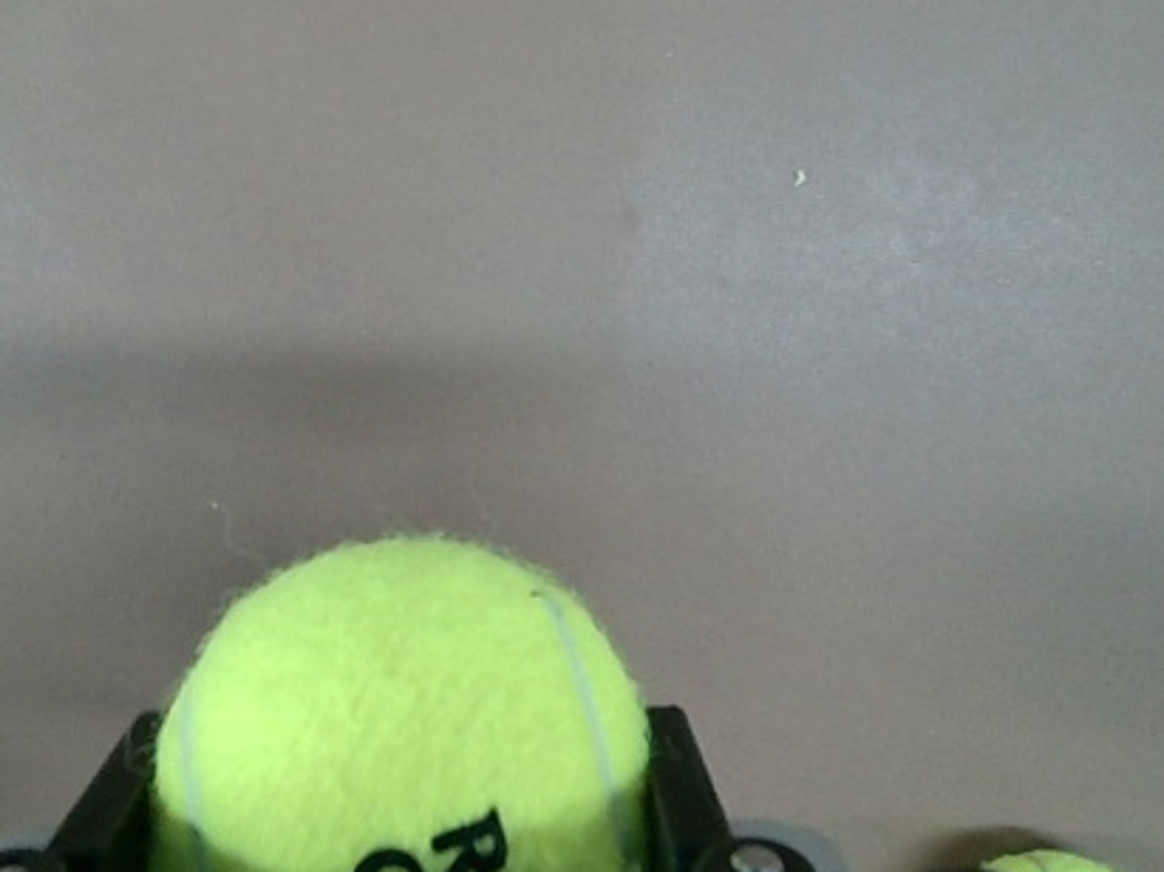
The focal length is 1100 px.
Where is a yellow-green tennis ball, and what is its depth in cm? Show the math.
Location: (403, 746)
Endpoints: (154, 784), (641, 784)
Size in the image = 641 - 154 = 487 px
Real size: about 5.7 cm
Distance = focal length * real size / size in the image = 1100 * 5.7 / 487 = 12.9 cm
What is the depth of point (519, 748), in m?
0.119
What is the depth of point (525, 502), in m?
0.364
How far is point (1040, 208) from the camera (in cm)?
34.1
